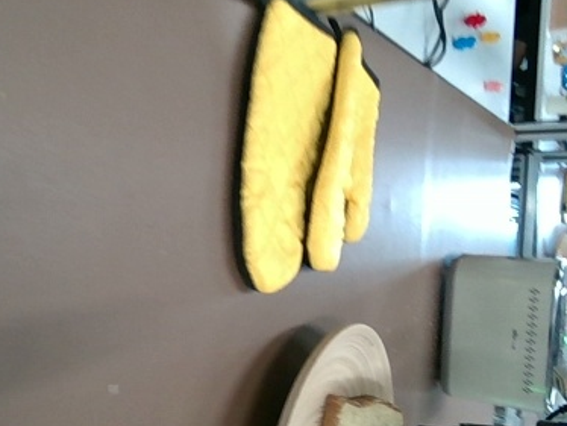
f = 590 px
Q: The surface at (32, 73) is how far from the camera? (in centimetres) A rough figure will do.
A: 29 centimetres.
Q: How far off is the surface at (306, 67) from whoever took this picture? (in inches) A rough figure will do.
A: 20 inches.
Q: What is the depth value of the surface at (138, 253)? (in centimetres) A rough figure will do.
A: 36 centimetres.
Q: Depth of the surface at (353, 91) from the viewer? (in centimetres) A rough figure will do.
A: 57 centimetres.
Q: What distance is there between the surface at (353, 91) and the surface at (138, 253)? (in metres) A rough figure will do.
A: 0.29 metres.
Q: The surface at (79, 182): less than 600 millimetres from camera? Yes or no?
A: Yes.
